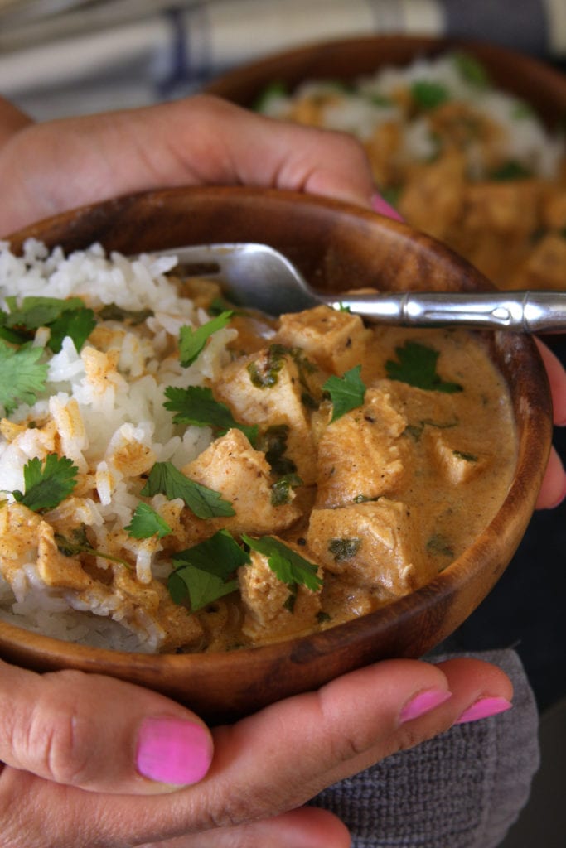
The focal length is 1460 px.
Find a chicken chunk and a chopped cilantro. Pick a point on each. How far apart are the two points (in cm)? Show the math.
Chicken chunk: at (272, 402), depth ≈ 29.4 cm
Chopped cilantro: at (204, 411), depth ≈ 29.9 cm
Gap in the image plane ≈ 1.4 cm
Depth gap = 29.9 - 29.4 = 0.5 cm
Distance = √(gap in the image plane² + depth gap²) = √(1.4² + 0.5²) = 1.5 cm
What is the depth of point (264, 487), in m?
0.280
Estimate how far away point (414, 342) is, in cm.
32.7
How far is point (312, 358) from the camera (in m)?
0.306
